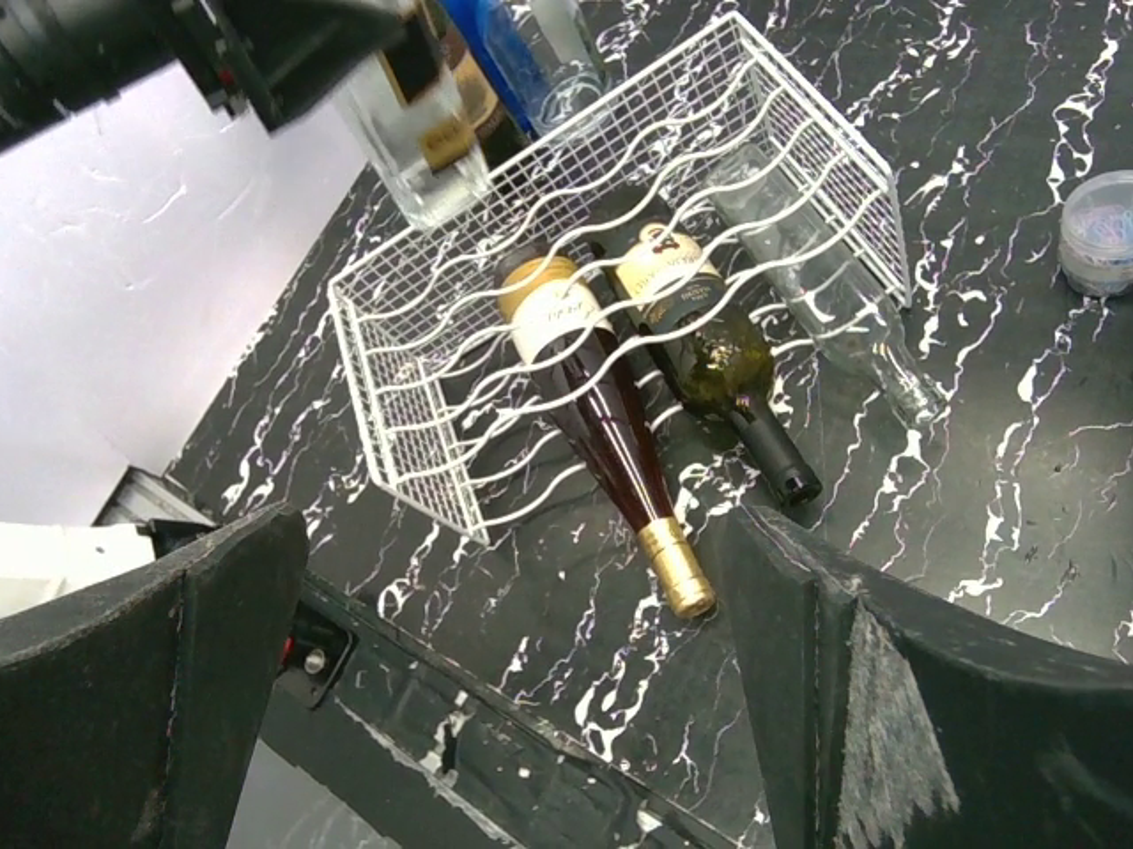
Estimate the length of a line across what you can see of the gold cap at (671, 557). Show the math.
True size ≈ 6.7 cm
Edge pixels: (653, 522), (700, 615)
Size in the image = sqrt((700 - 653)^2 + (615 - 522)^2) = 104 px
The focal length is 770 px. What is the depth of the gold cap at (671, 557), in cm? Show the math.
Depth = focal length * true size / size in the image = 770 * 6.7 / 104 = 49.6 cm
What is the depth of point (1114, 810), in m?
0.055
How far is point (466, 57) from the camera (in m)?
0.679
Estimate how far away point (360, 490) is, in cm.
71.0
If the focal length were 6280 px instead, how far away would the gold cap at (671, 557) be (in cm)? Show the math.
Depth = focal length * true size / size in the image = 6280 * 6.7 / 104 = 404.6 cm
